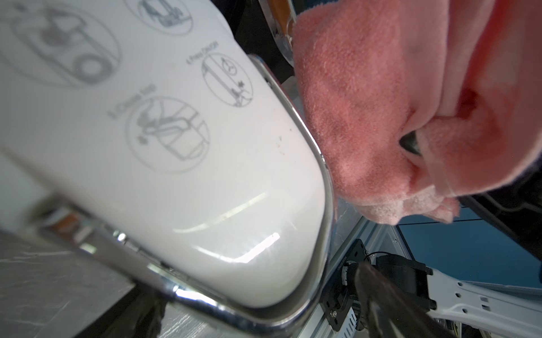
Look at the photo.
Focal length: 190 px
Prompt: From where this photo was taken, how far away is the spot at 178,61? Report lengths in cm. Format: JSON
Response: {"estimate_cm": 7}

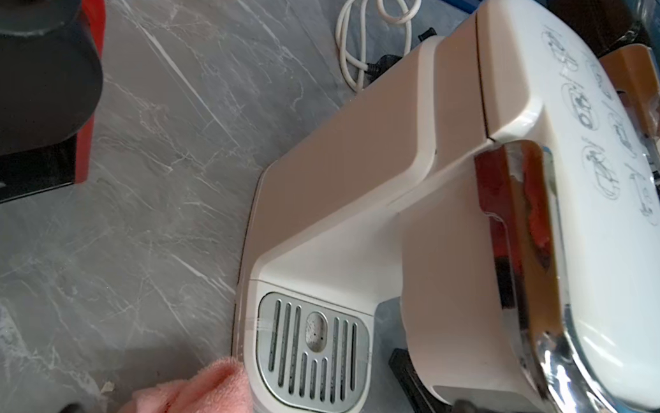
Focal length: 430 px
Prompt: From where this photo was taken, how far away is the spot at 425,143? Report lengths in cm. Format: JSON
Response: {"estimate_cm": 22}

